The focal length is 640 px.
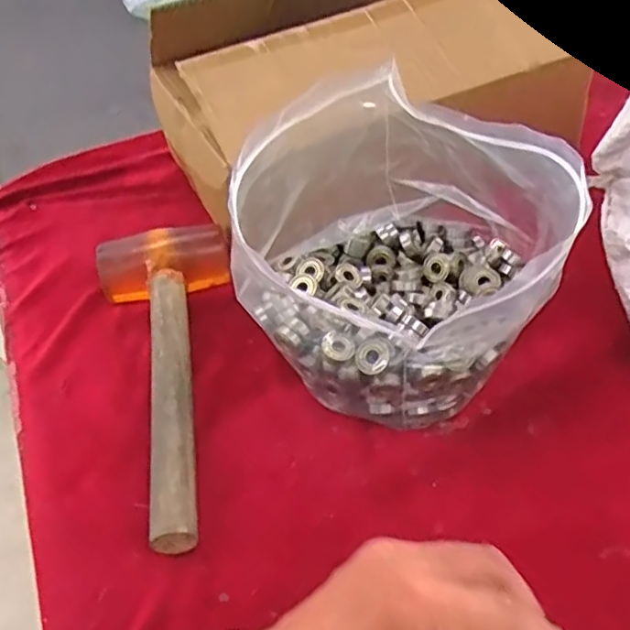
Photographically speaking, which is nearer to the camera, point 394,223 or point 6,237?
point 394,223

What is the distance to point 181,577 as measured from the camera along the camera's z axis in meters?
0.38

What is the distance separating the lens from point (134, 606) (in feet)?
1.23

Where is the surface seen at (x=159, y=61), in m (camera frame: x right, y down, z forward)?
(-0.155, -0.252, 0.641)

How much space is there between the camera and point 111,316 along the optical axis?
54.7 centimetres

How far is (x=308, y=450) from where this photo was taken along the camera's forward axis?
1.422 ft

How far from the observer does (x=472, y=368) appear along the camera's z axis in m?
0.41

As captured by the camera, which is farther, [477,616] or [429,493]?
[429,493]

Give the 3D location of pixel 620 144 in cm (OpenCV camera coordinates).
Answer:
(20.1, -11.2, 42.3)

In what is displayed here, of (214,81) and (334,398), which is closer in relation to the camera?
(334,398)

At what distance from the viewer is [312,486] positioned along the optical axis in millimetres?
413

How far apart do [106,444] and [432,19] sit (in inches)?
17.63

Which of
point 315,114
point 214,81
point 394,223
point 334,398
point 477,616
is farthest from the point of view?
point 214,81

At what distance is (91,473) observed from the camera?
1.412 feet

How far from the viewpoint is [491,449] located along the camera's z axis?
1.395ft

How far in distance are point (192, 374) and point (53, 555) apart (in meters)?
0.15

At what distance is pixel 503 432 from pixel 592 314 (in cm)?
13.1

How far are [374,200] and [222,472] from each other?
0.722 ft

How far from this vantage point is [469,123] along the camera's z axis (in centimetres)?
33.6

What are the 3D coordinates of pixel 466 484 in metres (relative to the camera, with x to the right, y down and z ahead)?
(0.096, 0.108, 0.407)

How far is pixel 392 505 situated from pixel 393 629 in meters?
0.16

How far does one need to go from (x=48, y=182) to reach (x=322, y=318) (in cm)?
47.0

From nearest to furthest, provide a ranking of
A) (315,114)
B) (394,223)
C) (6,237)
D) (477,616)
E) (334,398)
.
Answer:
1. (477,616)
2. (315,114)
3. (334,398)
4. (394,223)
5. (6,237)
